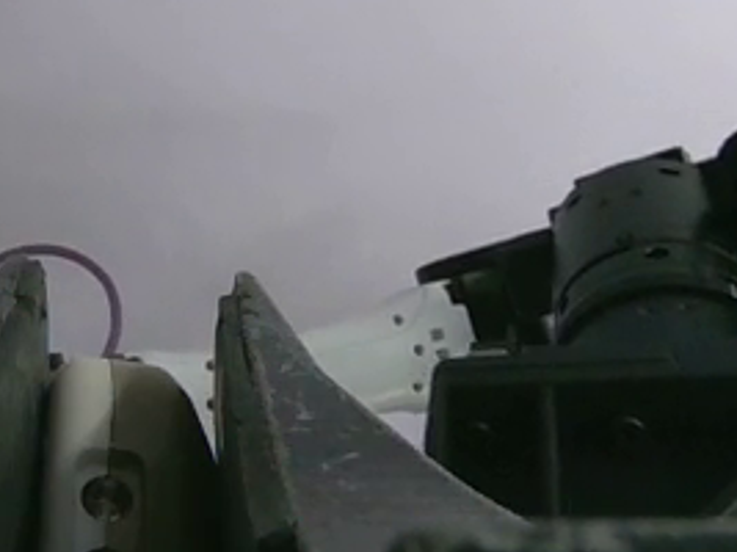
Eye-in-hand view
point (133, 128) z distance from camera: 78.2 centimetres.
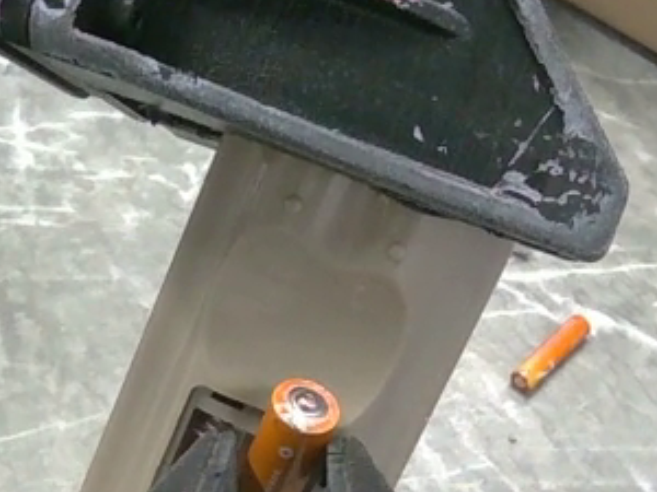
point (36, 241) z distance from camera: 43.4 centimetres.
